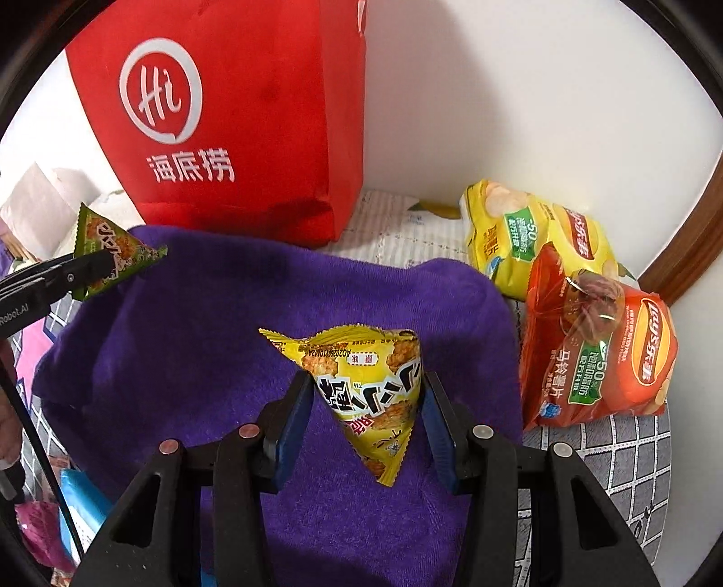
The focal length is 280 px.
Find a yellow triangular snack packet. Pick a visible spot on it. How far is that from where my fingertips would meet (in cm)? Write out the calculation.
Where the fingertips would meet: at (369, 383), depth ~ 12.9 cm
Yellow triangular snack packet: at (362, 389), depth ~ 9.1 cm
Forward = object depth - fingertip depth = 9.1 - 12.9 = -3.8 cm
Right of the fingertips ~ -0.3 cm
Down from the fingertips ~ -0.9 cm
Straight-line distance = sqrt(forward**2 + right**2 + down**2) = sqrt((-3.8)**2 + (-0.3)**2 + (-0.9)**2) = 3.9 cm
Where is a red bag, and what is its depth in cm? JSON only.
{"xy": [235, 113], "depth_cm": 11.5}
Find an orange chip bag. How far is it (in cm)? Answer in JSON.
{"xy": [601, 348], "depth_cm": 12.8}
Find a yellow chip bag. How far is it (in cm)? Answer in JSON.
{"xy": [529, 235], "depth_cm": 17.6}
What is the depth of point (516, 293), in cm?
18.9
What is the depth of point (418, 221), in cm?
25.2
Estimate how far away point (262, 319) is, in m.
0.182
